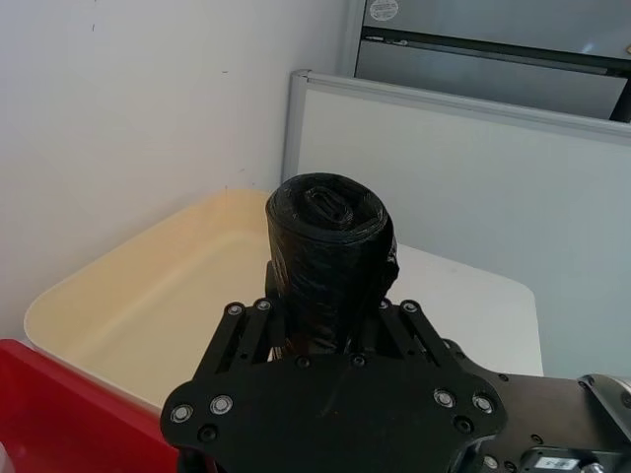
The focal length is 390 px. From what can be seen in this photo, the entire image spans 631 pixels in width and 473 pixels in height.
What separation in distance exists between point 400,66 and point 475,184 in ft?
1.31

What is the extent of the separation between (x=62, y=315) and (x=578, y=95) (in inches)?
40.68

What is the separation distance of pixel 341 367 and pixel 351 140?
0.68 m

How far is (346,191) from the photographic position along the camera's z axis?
151 mm

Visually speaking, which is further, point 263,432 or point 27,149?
point 27,149

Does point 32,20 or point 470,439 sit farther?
point 32,20

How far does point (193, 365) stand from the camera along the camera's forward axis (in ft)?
1.34

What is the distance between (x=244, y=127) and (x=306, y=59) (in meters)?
0.23

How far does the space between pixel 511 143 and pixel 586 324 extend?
1.255 ft

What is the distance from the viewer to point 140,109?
1.457 feet

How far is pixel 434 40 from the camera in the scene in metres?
0.90

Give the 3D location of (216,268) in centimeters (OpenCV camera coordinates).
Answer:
(-14.3, 4.4, 56.6)

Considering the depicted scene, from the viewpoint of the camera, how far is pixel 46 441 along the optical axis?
303mm

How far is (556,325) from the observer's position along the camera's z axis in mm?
756

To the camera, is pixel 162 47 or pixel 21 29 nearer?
pixel 21 29

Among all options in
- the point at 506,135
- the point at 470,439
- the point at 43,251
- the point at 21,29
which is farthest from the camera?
the point at 506,135

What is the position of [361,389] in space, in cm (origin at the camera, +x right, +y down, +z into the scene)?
(1.4, 4.5, 11.6)

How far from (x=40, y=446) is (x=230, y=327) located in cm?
27.1

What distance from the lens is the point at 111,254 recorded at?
1.438 feet

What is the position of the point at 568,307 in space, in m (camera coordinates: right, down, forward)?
(0.487, 0.134, 0.737)

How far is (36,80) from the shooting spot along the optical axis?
13.09 inches

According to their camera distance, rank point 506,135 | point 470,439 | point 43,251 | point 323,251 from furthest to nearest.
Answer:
point 506,135, point 43,251, point 323,251, point 470,439

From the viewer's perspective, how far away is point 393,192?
76.7 cm
